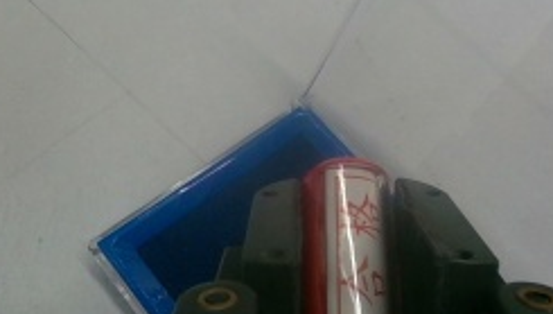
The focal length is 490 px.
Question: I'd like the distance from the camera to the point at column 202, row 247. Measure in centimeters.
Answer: 15.0

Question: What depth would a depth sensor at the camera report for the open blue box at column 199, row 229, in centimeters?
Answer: 15.3

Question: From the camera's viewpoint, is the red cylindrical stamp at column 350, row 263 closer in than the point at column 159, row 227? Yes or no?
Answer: yes

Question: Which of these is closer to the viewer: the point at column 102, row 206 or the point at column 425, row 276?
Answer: point at column 425, row 276

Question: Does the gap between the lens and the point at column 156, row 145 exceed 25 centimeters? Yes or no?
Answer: no

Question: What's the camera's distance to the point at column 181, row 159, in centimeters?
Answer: 18.1

